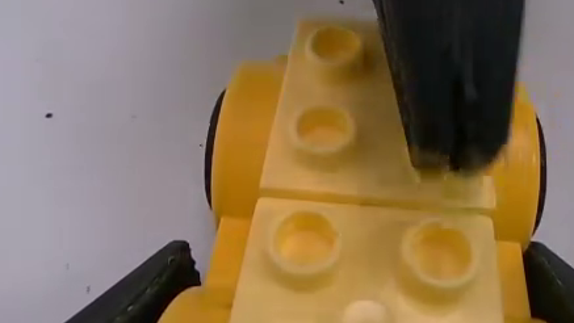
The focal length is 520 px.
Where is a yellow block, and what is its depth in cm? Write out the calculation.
Pixel: (372, 301)
Endpoints: (235, 297), (501, 297)
Span in pixels = 501 - 235 = 266 px
Physical span ≈ 3.2 cm
Distance = focal length × physical span / span in pixels = 520 × 3.2 / 266 = 6.3 cm
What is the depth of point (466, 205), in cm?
6.8
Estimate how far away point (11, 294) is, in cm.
9.9
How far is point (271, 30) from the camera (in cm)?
14.7
